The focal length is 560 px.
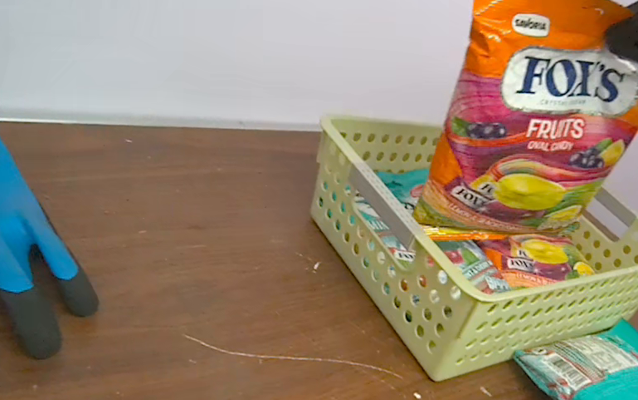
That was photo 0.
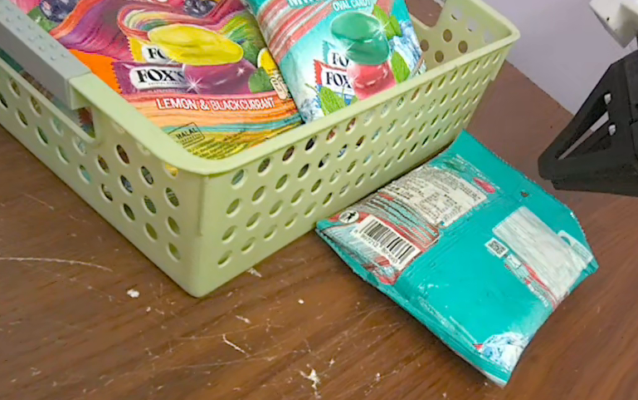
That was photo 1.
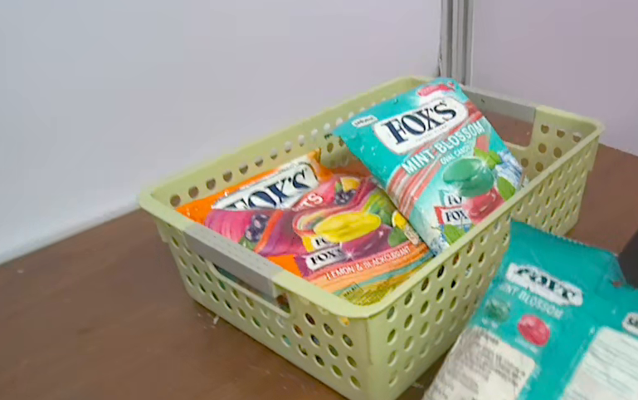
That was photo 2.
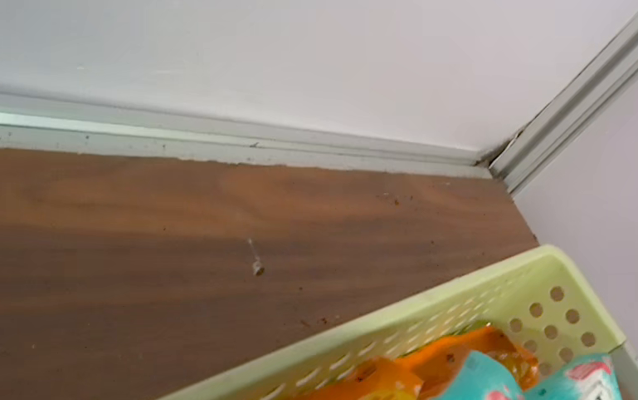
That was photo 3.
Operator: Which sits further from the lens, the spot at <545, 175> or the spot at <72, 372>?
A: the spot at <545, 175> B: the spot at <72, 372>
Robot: A: the spot at <545, 175>
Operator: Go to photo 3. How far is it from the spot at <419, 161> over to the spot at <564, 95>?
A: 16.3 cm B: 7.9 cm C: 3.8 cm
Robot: A: 16.3 cm
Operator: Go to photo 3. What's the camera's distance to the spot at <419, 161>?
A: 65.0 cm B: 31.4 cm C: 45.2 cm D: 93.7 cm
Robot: C: 45.2 cm
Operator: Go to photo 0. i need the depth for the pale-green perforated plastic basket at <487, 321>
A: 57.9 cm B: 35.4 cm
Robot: B: 35.4 cm
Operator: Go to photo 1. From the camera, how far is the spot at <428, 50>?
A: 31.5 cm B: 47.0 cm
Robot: B: 47.0 cm
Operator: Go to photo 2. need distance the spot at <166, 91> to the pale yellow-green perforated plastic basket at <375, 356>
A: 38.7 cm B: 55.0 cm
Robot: A: 38.7 cm
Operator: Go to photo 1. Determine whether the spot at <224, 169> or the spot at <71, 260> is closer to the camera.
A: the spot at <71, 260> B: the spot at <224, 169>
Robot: B: the spot at <224, 169>
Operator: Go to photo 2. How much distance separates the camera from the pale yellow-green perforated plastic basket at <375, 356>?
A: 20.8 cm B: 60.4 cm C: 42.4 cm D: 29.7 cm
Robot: D: 29.7 cm
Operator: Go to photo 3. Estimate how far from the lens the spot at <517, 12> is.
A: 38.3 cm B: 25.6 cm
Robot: A: 38.3 cm
